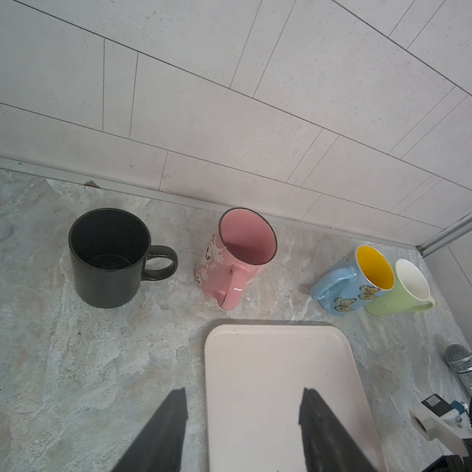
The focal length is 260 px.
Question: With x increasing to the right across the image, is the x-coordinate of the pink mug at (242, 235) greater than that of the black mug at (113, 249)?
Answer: yes

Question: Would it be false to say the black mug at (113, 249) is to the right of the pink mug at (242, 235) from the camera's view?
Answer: yes

